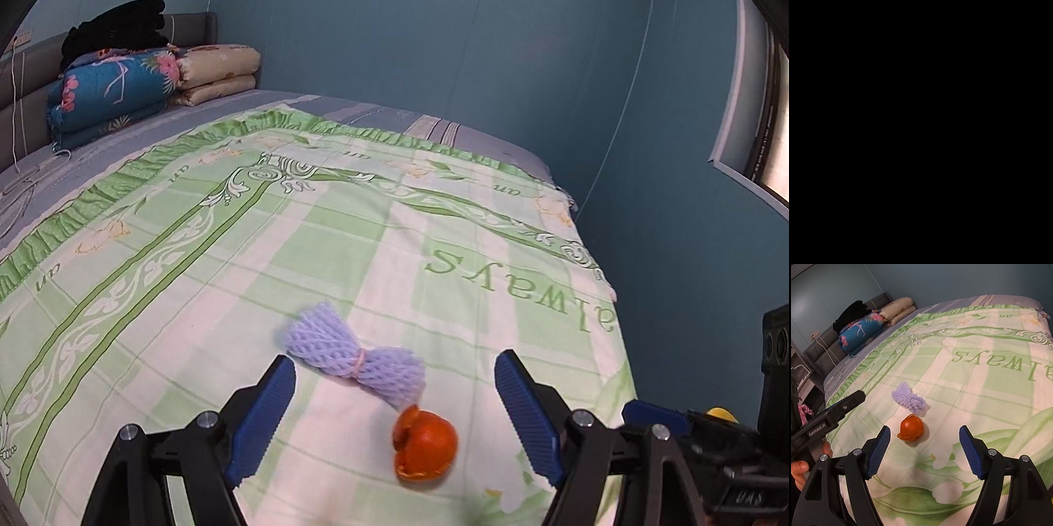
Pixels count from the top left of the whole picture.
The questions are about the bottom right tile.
The hollow orange peel seen at (911, 429) and the surface at (831, 424) are 157 millimetres apart.
The actual distance between the surface at (885, 455) and the surface at (945, 472) is close to 149 millimetres.
From the viewpoint of this photo, the hollow orange peel seen at (911, 429) is 238 millimetres away.
The surface at (945, 472) is at a depth of 184 millimetres.
The estimated distance from the surface at (924, 403) to the surface at (972, 352) is 219 millimetres.
Between the surface at (831, 424) and the surface at (915, 311), the object deeper in the scene is the surface at (915, 311).
As the crow flies, the surface at (915, 311) to the surface at (823, 356) is 1581 millimetres.
From the viewpoint of this photo, the surface at (823, 356) is 1366 millimetres away.
